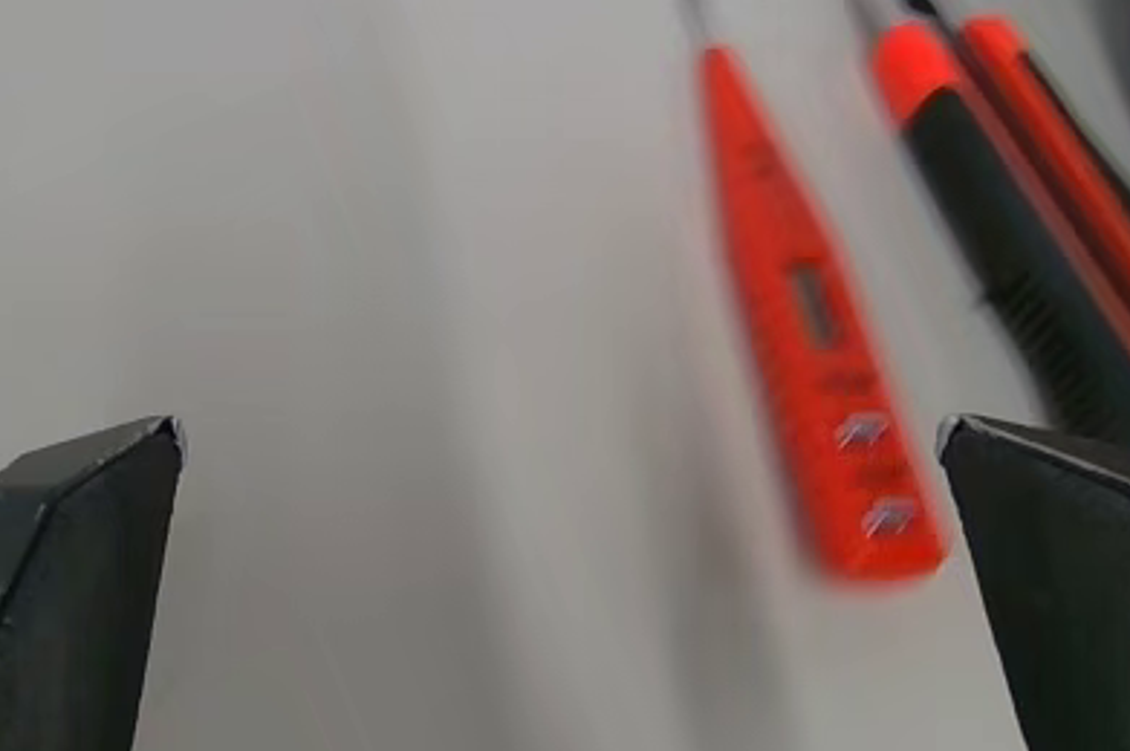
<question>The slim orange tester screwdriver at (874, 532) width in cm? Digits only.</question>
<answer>1.8</answer>
